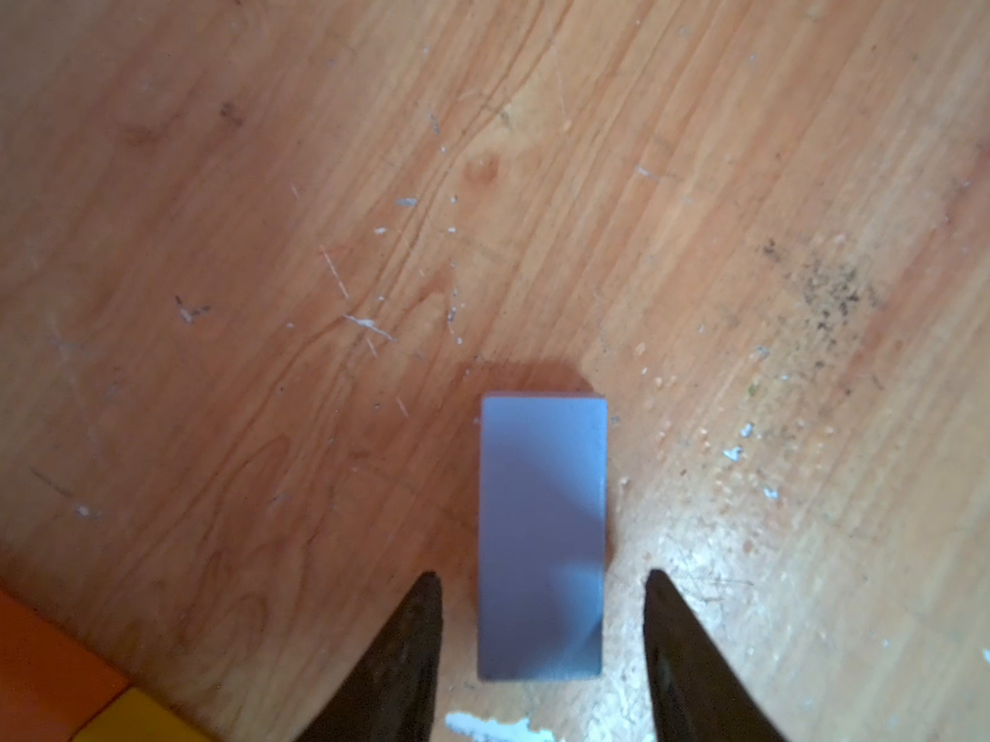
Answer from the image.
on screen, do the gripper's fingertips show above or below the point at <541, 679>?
above

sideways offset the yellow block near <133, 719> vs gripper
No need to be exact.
9 cm to the left

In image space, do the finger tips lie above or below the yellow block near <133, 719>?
above

